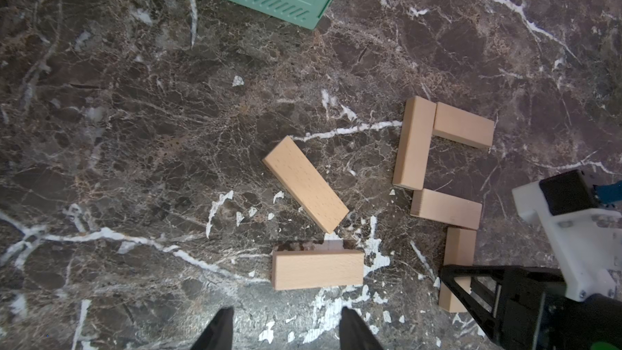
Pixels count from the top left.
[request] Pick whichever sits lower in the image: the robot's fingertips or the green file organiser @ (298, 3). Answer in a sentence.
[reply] The robot's fingertips are lower in the image.
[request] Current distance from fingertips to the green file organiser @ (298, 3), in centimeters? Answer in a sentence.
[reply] Right now, the green file organiser @ (298, 3) is 21.9 cm from the gripper tips.
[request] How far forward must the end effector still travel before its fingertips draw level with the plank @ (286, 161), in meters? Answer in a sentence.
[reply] In the pointing direction, the distance still to close between the jaws and the plank @ (286, 161) is 0.130 m.
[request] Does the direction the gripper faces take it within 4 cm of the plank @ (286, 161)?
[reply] Yes.
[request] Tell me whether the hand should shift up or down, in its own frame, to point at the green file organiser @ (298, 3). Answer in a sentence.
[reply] In the end effector's frame, pointing straight at the green file organiser @ (298, 3) requires the gripper to move up.
